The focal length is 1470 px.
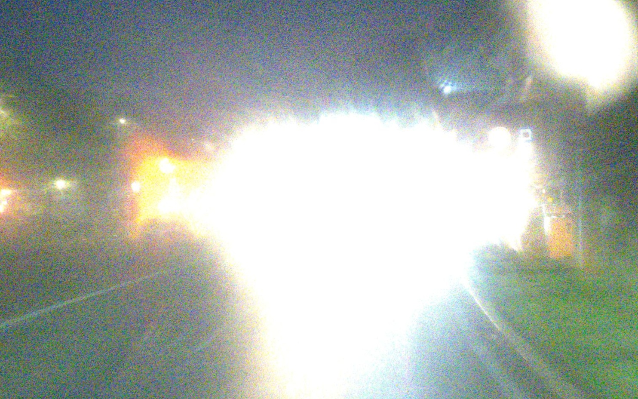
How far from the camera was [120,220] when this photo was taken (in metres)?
37.3

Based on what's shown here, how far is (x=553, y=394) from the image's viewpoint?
1066 centimetres

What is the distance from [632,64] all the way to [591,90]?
676mm

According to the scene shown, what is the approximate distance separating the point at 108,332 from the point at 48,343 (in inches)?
48.5

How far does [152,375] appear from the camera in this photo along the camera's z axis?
35.9 feet

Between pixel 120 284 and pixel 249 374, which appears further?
pixel 120 284

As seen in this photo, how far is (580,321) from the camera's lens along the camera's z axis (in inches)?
549

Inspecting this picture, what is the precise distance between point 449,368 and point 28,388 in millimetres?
3473

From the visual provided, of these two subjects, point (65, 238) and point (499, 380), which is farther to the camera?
point (65, 238)

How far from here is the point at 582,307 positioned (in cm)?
1525

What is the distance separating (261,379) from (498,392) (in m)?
1.77

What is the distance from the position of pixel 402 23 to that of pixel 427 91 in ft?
6.76

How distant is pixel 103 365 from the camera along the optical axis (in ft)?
37.6

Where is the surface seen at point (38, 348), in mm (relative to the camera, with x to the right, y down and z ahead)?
(-2402, 1270, 12580)

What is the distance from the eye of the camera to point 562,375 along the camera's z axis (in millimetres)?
10907

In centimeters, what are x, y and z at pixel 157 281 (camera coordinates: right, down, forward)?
(-235, 118, 2131)

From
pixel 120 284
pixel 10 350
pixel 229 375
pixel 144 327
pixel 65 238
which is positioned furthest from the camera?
pixel 65 238

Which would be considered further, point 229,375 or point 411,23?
point 411,23

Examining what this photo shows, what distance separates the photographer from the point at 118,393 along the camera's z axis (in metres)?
10.1

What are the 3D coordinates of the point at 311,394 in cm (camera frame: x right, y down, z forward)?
(-5, 136, 1033)

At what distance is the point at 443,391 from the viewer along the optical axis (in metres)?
10.8

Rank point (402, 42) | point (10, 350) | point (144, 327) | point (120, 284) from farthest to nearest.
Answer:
point (402, 42), point (120, 284), point (144, 327), point (10, 350)

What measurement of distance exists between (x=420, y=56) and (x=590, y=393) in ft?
108
